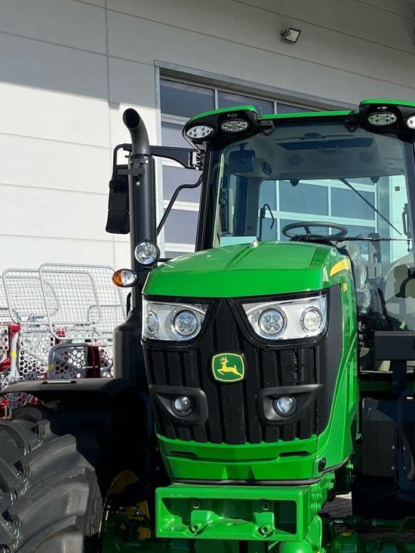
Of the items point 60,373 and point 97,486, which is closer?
point 97,486

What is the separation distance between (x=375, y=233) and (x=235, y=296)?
4.19ft

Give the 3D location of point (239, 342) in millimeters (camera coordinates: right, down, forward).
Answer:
(107, 219, 3473)

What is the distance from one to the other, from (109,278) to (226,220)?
22.2 ft

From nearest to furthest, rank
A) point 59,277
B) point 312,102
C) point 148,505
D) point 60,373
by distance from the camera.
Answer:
1. point 148,505
2. point 60,373
3. point 59,277
4. point 312,102

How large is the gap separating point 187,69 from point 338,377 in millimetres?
9189

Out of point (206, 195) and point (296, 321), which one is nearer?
point (296, 321)

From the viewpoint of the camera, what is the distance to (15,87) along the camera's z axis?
35.1 ft

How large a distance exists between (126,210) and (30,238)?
581 centimetres

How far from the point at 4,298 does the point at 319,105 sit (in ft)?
19.2

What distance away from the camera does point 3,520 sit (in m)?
3.52

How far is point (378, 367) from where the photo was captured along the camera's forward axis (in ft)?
14.3

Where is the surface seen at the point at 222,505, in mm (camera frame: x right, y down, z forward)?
(52, 780, 3526)

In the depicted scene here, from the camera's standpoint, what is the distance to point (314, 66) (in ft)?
46.3

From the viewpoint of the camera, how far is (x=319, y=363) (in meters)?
3.49

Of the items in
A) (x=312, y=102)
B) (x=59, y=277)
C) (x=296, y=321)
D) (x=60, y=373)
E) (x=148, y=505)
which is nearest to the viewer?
(x=296, y=321)

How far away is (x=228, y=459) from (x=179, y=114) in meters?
9.40

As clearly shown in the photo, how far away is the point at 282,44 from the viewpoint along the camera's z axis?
1365 centimetres

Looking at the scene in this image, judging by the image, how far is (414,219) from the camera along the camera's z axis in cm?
458

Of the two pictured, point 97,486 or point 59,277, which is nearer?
point 97,486

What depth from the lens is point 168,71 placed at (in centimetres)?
1228

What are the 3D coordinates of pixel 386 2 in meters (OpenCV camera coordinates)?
(2.60, -3.95, 15.32)

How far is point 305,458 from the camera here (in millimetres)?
3482
